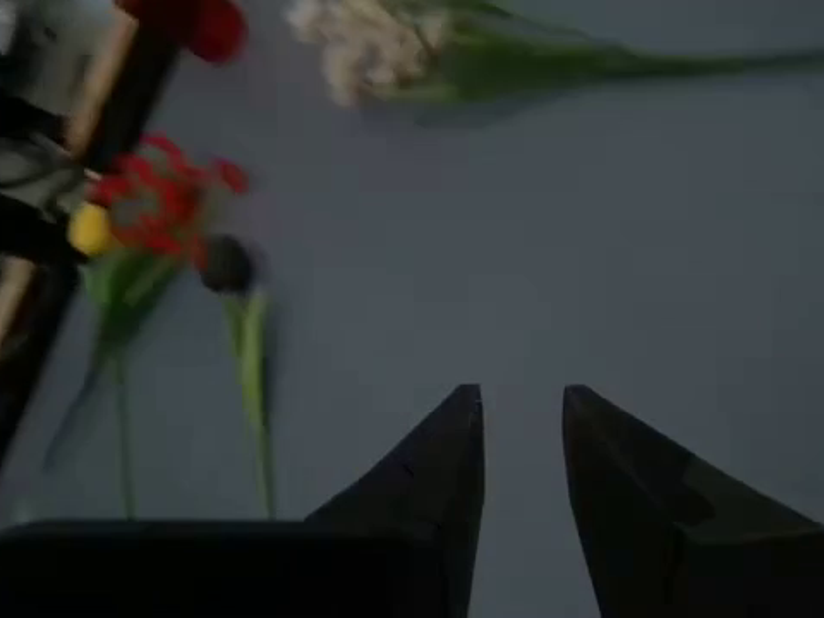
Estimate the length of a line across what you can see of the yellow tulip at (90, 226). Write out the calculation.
Real size ≈ 4.9 cm
Opposite edges: (90, 203), (90, 254)
Size in pixels = 254 - 203 = 51 px
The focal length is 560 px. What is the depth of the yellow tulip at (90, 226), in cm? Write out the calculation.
Depth = focal length × real size / size in pixels = 560 × 4.9 / 51 = 53.8 cm
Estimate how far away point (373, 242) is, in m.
0.372
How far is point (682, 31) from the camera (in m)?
0.289
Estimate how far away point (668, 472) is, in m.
0.071
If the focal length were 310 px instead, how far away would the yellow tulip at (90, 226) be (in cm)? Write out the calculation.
Depth = focal length × real size / size in pixels = 310 × 4.9 / 51 = 29.8 cm
